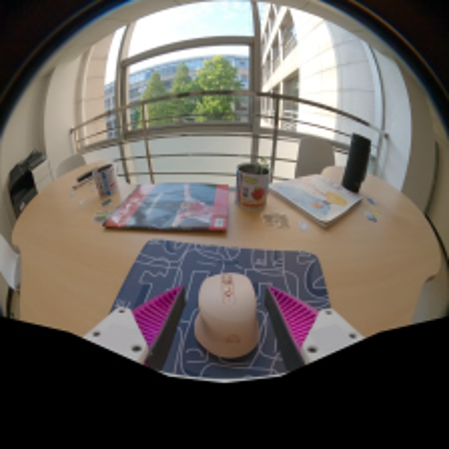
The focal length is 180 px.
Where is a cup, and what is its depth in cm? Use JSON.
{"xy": [253, 179], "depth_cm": 35.1}
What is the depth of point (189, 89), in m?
1.324
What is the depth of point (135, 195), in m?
0.443
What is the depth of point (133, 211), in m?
0.377
